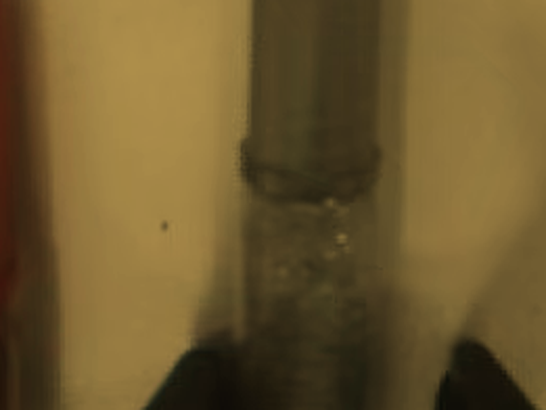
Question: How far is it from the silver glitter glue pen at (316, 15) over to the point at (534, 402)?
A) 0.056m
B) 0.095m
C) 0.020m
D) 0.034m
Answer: A

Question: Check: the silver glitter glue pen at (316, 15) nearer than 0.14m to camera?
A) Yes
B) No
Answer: A

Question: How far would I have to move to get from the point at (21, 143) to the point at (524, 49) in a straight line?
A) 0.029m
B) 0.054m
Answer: B

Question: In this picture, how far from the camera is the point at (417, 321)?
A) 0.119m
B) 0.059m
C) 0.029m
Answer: A

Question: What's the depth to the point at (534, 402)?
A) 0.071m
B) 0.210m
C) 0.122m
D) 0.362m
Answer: C

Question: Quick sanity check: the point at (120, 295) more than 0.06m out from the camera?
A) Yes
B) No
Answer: A

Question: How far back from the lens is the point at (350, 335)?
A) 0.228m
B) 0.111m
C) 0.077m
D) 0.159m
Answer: B

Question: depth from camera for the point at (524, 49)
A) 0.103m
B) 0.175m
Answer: A

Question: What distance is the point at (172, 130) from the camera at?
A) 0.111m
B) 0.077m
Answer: A

